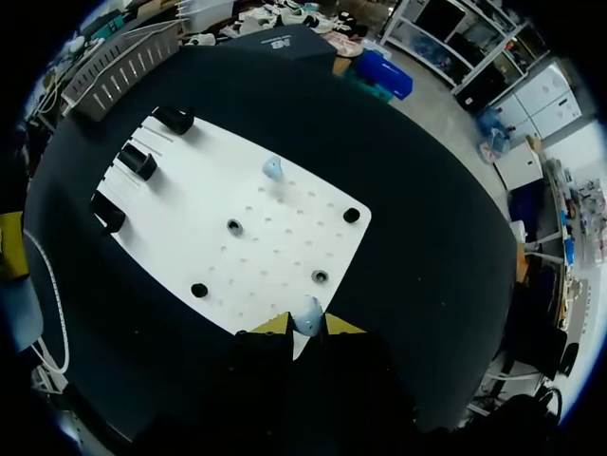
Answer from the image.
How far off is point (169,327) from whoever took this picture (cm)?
14.1 cm.
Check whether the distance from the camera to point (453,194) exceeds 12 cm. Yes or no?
Yes.
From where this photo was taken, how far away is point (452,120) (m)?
It's 1.447 m away.
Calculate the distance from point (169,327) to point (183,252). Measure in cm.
My estimate is 7.5 cm.
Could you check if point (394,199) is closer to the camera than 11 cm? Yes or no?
No.
